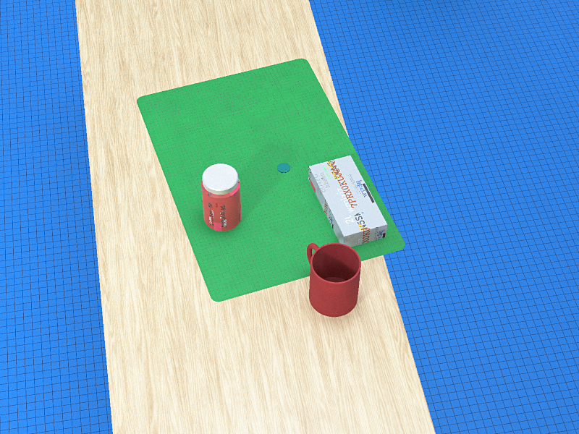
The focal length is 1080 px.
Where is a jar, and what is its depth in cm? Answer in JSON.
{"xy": [221, 197], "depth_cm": 197.9}
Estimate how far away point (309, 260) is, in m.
1.976
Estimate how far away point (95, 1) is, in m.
2.476
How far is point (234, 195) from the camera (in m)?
1.992
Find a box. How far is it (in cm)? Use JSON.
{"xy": [347, 202], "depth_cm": 205.9}
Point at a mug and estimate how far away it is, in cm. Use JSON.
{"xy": [334, 270], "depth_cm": 197.8}
